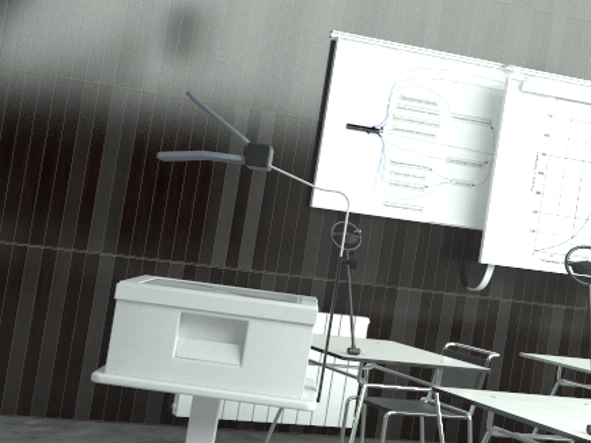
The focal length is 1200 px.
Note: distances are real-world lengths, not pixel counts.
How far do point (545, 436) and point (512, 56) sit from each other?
11.4 feet

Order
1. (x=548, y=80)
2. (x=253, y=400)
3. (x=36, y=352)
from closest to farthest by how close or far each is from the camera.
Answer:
(x=253, y=400) → (x=36, y=352) → (x=548, y=80)

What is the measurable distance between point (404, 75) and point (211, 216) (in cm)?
140

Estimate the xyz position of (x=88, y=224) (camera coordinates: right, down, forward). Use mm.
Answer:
(-1076, 17, 6248)

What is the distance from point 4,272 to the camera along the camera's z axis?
6091mm

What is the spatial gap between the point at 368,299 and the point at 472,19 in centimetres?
176

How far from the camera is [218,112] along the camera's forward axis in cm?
649

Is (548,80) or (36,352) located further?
(548,80)

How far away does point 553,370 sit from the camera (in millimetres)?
7427

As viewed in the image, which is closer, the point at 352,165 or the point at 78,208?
the point at 78,208

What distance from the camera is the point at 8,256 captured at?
610 cm

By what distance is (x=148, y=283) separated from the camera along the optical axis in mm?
3396

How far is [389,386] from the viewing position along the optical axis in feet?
16.7

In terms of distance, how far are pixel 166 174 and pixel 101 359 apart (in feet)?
3.38

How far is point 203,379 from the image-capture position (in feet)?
10.8

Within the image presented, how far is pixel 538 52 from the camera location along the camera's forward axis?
23.9 feet

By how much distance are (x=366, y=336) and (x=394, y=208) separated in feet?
2.45

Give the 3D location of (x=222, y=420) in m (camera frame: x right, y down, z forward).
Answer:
(-0.40, 1.09, 6.61)

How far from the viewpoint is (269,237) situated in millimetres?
6646

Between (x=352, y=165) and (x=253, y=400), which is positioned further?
(x=352, y=165)

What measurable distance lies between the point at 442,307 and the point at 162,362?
3990 mm

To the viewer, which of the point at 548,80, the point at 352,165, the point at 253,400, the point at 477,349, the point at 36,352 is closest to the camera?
the point at 253,400

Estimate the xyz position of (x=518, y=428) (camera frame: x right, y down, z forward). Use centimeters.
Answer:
(134, 125, 736)
